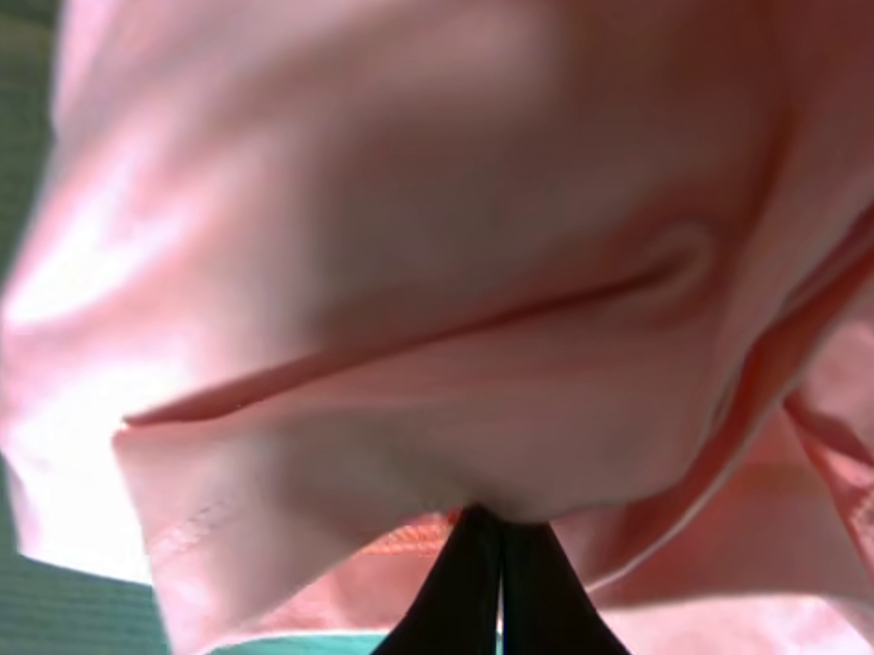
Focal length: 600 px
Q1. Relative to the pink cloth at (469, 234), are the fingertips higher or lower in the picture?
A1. lower

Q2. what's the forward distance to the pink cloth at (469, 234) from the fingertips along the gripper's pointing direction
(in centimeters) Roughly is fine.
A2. 2

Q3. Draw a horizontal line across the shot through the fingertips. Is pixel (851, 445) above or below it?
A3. above

